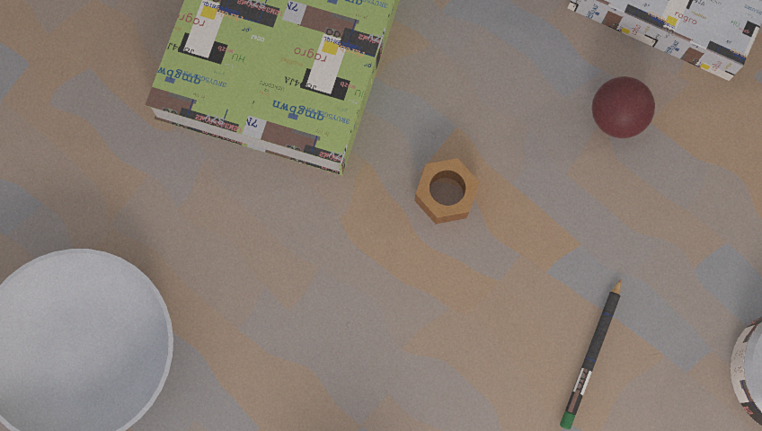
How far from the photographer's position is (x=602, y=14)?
0.741 m

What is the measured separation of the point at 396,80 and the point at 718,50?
22.5cm

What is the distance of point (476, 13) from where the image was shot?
0.756 meters

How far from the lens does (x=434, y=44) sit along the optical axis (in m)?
0.750

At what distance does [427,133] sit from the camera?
28.95 inches

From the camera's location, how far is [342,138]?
70.1cm

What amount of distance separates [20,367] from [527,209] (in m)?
0.360

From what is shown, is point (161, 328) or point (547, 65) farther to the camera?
point (547, 65)

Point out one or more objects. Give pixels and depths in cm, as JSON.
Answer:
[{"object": "pen", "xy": [590, 357], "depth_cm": 69.4}, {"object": "nut", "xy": [454, 173], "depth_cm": 71.3}]

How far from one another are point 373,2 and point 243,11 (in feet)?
0.296

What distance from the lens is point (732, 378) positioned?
69.1 centimetres

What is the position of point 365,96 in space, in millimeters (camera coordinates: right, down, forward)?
(-11, -83, 720)

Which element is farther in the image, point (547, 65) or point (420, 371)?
point (547, 65)

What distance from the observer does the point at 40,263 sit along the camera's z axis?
0.681 metres

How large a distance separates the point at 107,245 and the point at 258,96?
14.7cm

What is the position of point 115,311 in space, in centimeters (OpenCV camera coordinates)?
(-18.0, 6.5, 70.1)

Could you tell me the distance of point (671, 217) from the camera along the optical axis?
2.373 feet
